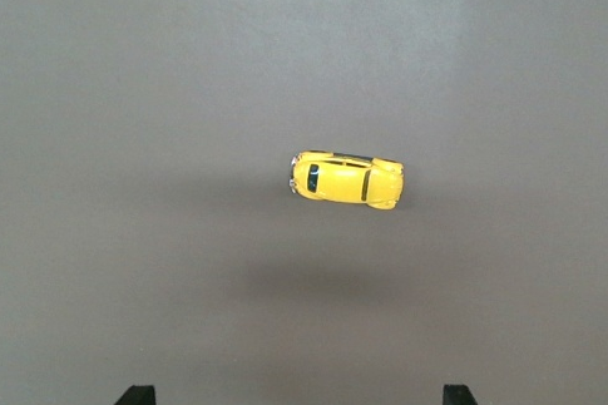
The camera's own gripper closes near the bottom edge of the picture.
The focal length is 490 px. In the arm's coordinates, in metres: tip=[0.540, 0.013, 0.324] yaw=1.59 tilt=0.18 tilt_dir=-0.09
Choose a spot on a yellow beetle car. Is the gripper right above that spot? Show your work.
Yellow beetle car: at (321, 174)
Where the gripper would land: (327, 192)
Error right in the image ≈ -0.005 m
Error up in the image ≈ 0.016 m
Image right, in the arm's axes = (cos(yaw), sin(yaw)) = (cos(1.59), sin(1.59)) = (-0.019, 1.000)
Image up, in the arm's axes = (-sin(yaw), cos(yaw)) = (-1.000, -0.019)
Move = error right * image right + error up * image up = -0.005 * (-0.019, 1.000) + 0.016 * (-1.000, -0.019) = (-0.016, -0.005) m
Goal = tip + move = (0.540, 0.013) + (-0.016, -0.005) = (0.524, 0.008) m
Distance to move = sqrt((-0.016)^2 + (-0.005)^2) = 0.017 m
Lined up (within 0.02 m)? 0.017 < 0.02, so yes
